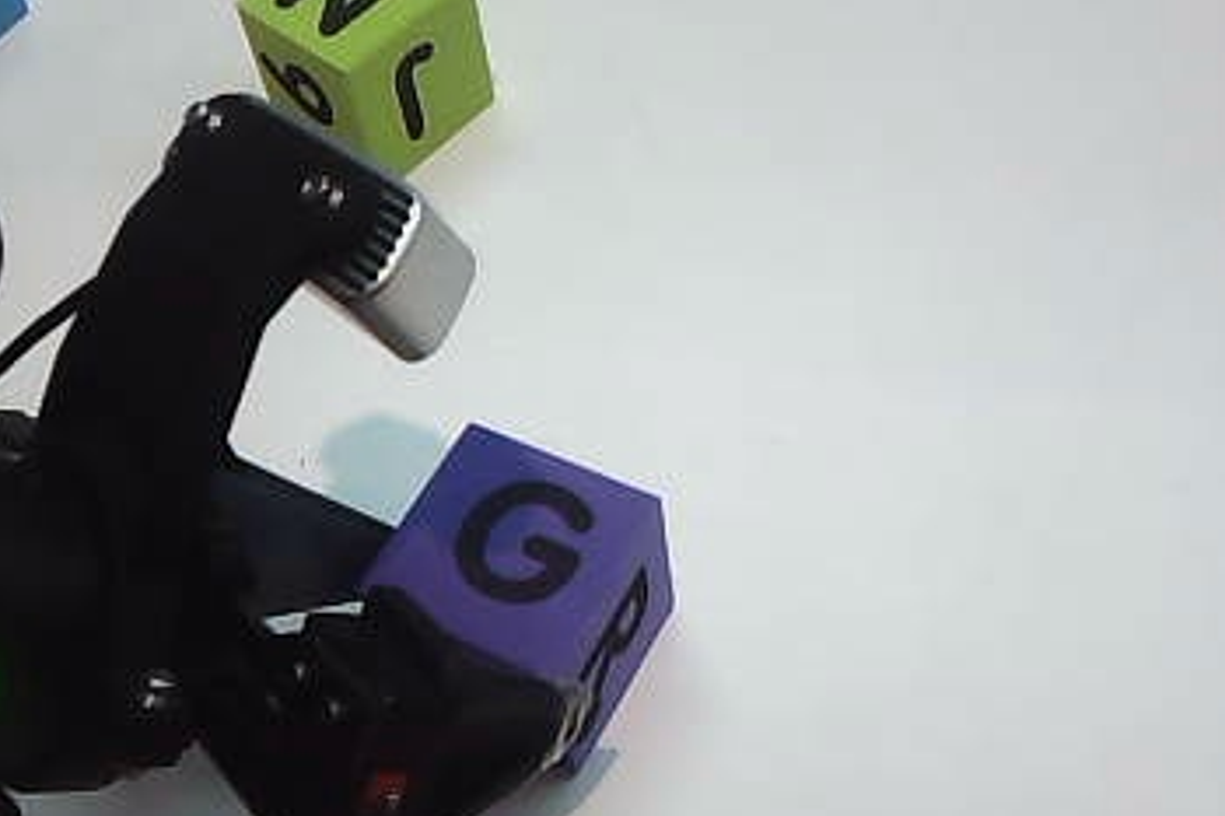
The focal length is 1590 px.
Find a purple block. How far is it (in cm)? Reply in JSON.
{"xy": [530, 551], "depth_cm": 35.1}
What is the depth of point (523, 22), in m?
0.520
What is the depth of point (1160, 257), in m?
0.427
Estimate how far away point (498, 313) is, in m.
0.455
